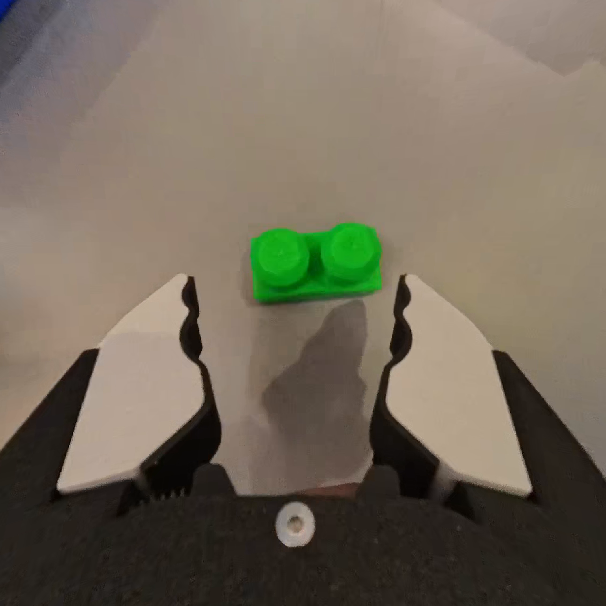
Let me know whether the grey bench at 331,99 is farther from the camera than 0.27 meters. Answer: No.
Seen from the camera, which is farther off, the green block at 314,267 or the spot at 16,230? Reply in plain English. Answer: The spot at 16,230 is deeper.
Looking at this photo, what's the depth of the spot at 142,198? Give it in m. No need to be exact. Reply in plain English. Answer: 0.19 meters, roughly.
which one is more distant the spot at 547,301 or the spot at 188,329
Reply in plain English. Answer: The spot at 547,301 is deeper.
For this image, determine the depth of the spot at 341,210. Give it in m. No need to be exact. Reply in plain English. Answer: 0.18 meters from the camera.
